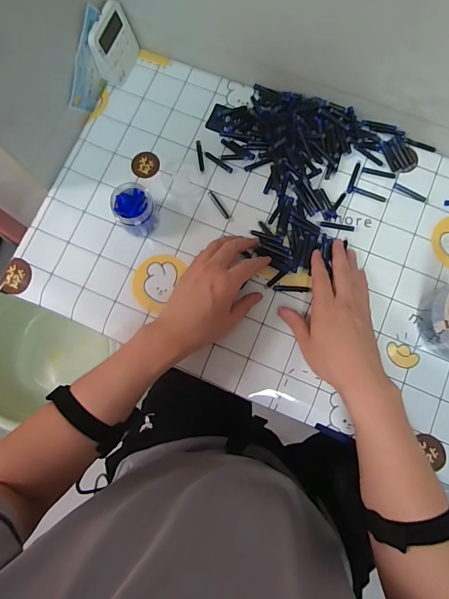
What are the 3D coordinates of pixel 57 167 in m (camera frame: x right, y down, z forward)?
(-0.236, -0.187, 0.524)

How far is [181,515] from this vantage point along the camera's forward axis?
0.344 m

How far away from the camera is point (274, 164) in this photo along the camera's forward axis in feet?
1.698

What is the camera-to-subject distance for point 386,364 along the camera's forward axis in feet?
1.566

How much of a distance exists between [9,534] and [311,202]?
1.594 ft

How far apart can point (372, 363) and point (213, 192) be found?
305 millimetres

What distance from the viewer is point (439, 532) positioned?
35.7 cm

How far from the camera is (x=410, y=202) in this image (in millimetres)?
518

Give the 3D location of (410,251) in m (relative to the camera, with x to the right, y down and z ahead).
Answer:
(0.254, -0.066, 0.506)

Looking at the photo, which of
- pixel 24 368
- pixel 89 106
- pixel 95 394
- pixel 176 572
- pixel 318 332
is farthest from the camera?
pixel 24 368

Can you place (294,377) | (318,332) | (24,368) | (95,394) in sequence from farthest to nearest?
(24,368)
(294,377)
(318,332)
(95,394)

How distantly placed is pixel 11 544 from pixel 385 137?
0.626 metres

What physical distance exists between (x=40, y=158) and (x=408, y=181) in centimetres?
51.1

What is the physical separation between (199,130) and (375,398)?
427 mm

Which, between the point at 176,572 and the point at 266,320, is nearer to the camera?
the point at 176,572

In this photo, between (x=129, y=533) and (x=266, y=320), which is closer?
(x=129, y=533)

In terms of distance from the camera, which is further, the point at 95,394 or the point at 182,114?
the point at 182,114

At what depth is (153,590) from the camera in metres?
0.259

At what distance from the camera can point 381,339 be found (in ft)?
1.585

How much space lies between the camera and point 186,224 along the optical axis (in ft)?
1.680

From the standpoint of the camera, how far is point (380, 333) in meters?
0.484

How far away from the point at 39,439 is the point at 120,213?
275 mm

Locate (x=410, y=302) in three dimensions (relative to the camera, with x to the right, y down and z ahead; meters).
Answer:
(0.248, 0.004, 0.491)
